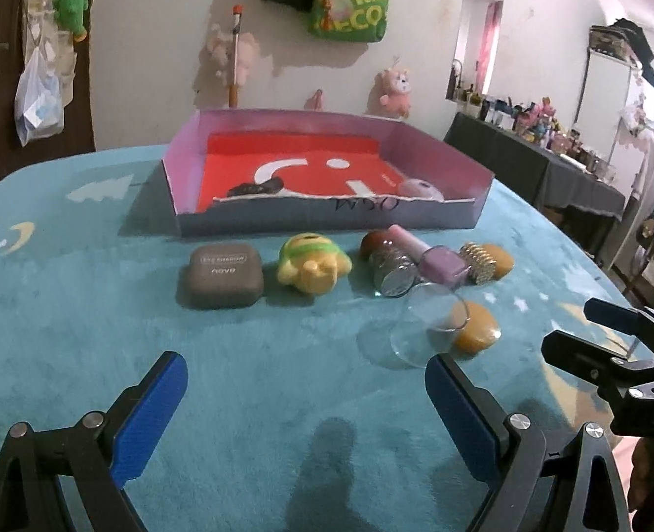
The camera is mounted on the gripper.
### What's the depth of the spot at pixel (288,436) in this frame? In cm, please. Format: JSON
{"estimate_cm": 12.4}

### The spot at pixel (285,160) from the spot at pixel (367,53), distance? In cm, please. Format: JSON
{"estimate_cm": 116.1}

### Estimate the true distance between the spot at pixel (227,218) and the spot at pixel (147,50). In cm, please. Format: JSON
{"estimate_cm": 130.2}

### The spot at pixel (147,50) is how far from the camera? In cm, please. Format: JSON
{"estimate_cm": 88.8}

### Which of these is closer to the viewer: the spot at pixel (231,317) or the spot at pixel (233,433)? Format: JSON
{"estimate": "spot at pixel (233,433)"}

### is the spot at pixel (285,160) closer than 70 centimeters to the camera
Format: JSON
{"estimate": true}

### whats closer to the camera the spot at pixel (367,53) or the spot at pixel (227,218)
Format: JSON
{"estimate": "spot at pixel (227,218)"}

